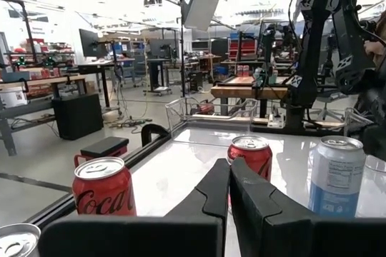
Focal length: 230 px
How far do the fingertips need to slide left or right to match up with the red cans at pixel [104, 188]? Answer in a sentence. The side offset from the fingertips to the red cans at pixel [104, 188] works out to 12.6 cm left.
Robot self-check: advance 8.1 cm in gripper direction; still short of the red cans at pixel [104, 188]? Yes
